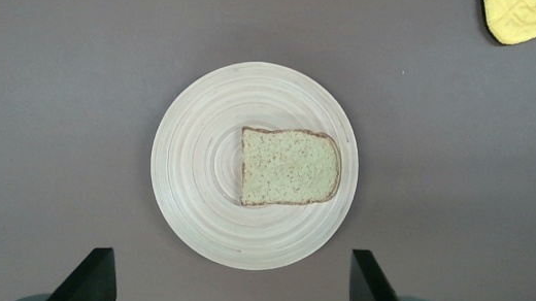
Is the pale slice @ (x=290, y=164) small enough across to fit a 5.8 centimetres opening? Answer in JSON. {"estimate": false}
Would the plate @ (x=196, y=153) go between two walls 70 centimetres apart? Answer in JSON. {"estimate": true}
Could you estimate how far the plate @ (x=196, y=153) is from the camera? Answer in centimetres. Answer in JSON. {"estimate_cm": 59.9}
